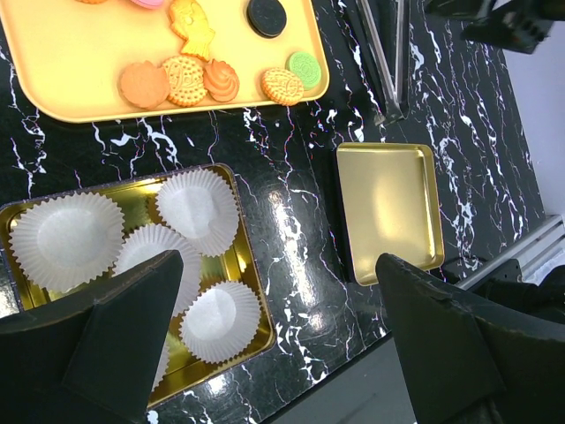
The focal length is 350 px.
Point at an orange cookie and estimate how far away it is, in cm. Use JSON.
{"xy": [185, 72], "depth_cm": 32.5}
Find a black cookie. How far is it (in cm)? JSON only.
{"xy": [266, 13], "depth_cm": 37.7}
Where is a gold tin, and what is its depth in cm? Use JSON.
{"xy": [387, 180], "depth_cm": 46.3}
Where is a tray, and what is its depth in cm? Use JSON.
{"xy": [71, 48], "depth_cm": 28.9}
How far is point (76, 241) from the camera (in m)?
0.26
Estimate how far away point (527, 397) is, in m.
0.06
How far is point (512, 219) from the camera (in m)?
0.61
